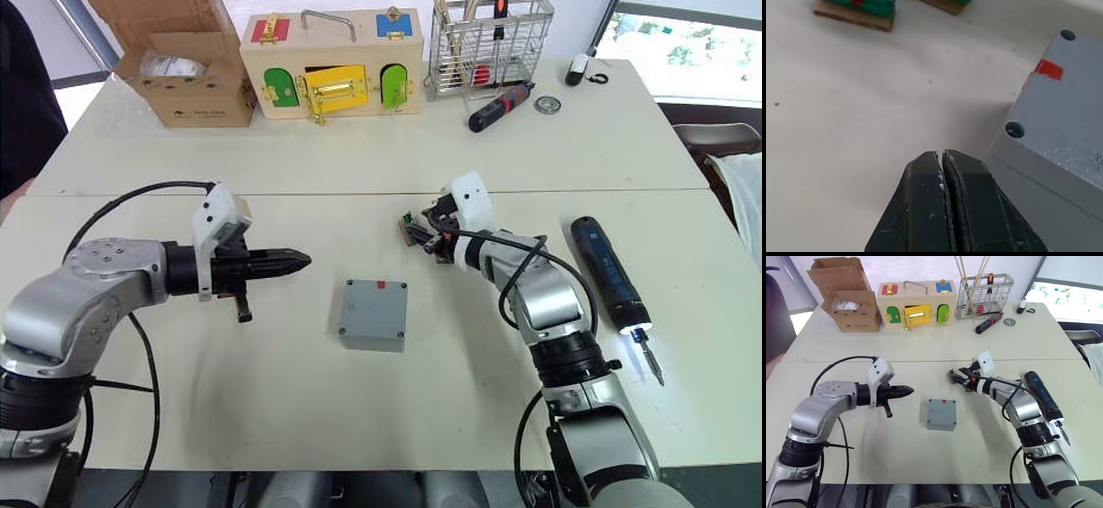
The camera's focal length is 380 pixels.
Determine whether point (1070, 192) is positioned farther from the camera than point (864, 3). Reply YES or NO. NO
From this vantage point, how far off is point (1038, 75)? Measured from the camera, point (1038, 75) is 16 cm away.
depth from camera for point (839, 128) From the lens, point (839, 128) is about 19 cm away.
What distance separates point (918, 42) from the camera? Relative to the camera, point (918, 42) sits at a depth of 24 cm.
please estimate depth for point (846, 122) Point (846, 122) has a depth from the camera of 20 cm.
